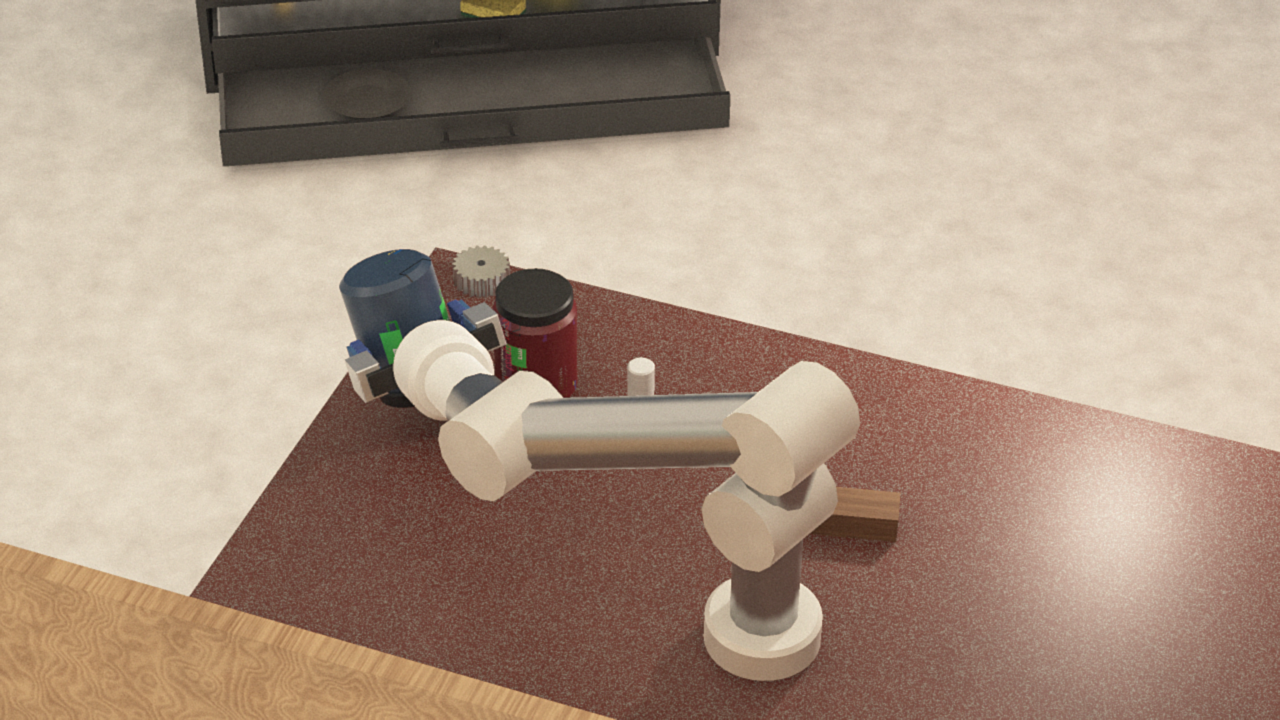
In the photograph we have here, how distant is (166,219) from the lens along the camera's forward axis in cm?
405.0

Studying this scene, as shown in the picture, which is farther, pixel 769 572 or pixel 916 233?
pixel 916 233

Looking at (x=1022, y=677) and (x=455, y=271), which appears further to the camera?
(x=455, y=271)

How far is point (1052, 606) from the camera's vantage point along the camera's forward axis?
2.186 meters

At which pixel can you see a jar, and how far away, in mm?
(538,328), 2306 mm

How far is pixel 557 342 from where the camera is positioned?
231.9 cm

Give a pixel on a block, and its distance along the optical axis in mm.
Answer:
(863, 515), 2230 mm

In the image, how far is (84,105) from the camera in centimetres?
428.3

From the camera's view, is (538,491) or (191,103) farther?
(191,103)

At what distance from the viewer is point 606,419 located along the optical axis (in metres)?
2.008

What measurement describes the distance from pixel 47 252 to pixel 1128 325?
1.650 meters

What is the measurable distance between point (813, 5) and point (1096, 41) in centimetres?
49.4

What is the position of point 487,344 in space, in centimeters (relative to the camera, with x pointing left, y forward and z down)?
(13.2, 223.7, -1.3)

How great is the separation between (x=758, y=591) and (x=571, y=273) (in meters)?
1.917

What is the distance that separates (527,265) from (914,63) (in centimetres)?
85.0

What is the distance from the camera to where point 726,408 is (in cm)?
197.9

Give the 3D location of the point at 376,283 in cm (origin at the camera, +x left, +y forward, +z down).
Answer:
(22.9, 224.6, -6.6)

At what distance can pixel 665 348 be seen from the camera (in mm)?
2438

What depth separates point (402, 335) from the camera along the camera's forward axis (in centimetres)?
225.7
